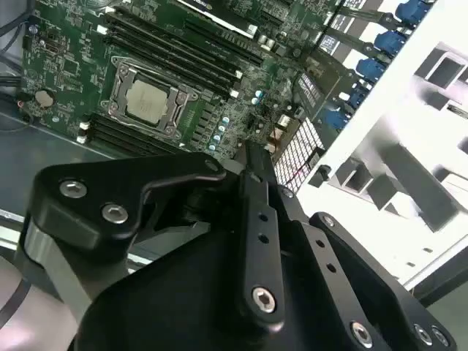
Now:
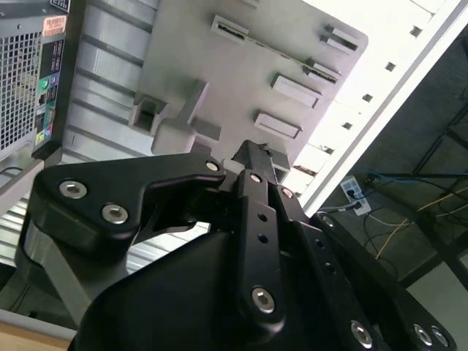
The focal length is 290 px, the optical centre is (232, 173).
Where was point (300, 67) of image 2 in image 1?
out of view
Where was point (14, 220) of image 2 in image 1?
hidden
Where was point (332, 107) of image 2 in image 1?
out of view
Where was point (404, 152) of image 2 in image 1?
hidden
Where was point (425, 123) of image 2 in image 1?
out of view
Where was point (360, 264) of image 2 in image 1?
on the gripper
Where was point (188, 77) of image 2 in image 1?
[391, 143]
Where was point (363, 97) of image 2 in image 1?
out of view
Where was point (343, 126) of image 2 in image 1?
out of view
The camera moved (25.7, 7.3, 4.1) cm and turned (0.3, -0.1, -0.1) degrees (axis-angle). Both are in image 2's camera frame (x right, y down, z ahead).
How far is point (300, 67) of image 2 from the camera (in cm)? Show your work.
Same point in image 1: out of view, so can't triangulate
Estimated depth: about 32.0 cm
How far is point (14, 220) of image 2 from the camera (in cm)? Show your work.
Same point in image 1: hidden, so can't triangulate
Estimated depth: about 46.0 cm
